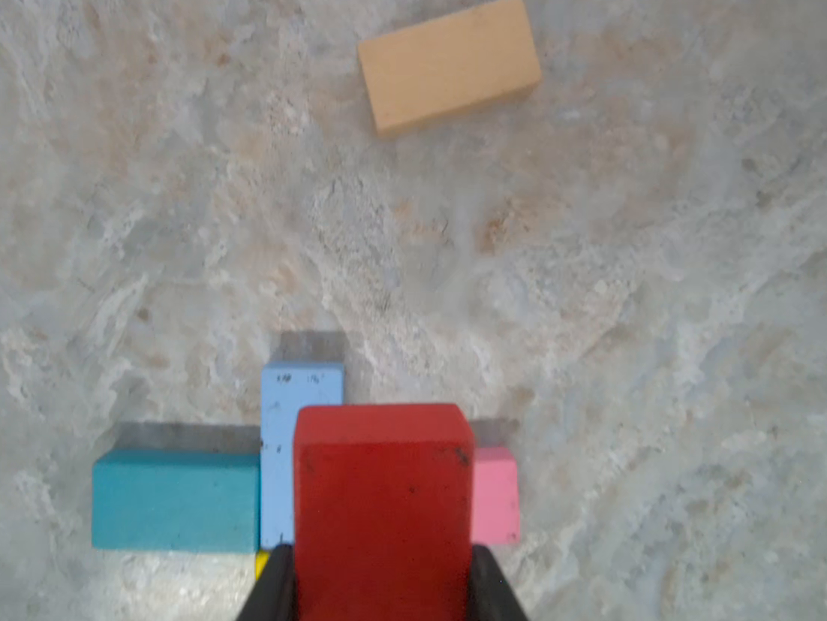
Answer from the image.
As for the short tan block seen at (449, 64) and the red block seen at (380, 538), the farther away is the short tan block.
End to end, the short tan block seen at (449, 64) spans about 6.0 cm.
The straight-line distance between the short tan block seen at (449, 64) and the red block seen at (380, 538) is 14.6 cm.
